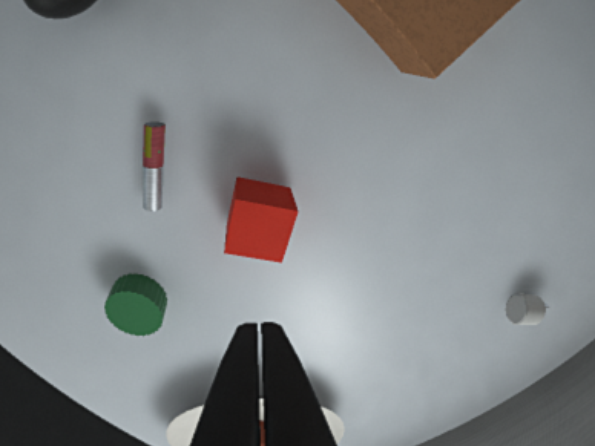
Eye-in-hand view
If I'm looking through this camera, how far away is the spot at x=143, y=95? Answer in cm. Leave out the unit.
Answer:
14.0
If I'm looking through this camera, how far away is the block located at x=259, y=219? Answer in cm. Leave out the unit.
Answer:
14.9
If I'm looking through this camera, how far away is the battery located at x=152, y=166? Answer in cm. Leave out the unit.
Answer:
14.7
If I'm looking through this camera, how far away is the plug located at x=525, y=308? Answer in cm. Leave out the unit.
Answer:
22.5
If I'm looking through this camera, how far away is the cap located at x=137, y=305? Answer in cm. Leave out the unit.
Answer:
17.6
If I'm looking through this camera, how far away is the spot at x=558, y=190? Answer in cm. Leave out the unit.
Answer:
20.0
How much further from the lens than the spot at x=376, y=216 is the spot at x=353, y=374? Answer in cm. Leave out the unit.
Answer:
7.1
